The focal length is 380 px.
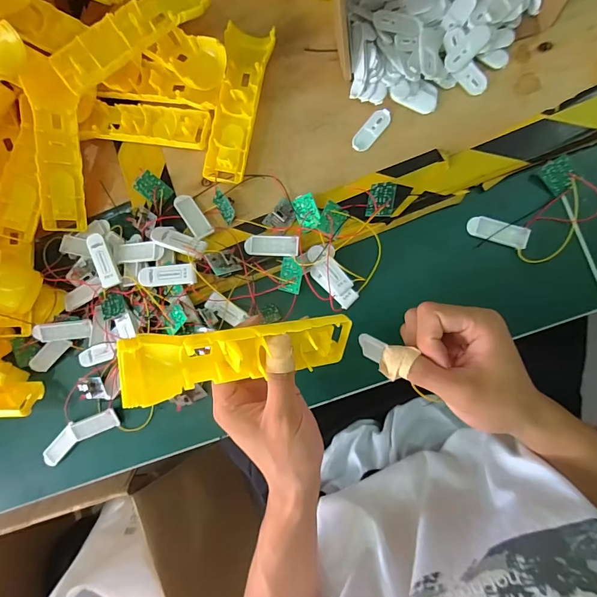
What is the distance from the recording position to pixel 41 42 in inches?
15.03

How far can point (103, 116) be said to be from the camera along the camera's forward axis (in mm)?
420

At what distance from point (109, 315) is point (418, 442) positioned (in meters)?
0.404

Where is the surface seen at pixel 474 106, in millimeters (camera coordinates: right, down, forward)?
(178, -195, 381)

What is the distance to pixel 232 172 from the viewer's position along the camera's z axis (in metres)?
0.403

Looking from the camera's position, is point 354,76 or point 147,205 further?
point 147,205

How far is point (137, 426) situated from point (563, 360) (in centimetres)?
65.9

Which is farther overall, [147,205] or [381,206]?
[147,205]

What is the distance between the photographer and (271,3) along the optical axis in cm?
41.7

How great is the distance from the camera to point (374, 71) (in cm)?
36.9

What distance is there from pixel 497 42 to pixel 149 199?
39.1cm

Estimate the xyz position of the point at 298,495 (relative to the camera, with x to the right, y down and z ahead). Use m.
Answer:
(0.000, 0.149, 0.284)

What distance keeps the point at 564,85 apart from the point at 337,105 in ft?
0.728

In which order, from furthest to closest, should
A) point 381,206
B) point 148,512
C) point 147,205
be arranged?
point 148,512
point 147,205
point 381,206

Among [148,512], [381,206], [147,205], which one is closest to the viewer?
[381,206]

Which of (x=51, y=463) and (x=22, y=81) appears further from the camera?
(x=51, y=463)

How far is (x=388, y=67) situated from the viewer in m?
0.372

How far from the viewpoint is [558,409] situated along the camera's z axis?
27.4 centimetres

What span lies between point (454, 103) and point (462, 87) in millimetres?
17

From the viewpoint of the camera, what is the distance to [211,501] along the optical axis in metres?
0.739

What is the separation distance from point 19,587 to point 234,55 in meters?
1.329

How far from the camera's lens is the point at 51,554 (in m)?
1.046

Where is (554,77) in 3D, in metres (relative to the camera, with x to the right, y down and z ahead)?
(0.252, -0.218, 0.371)
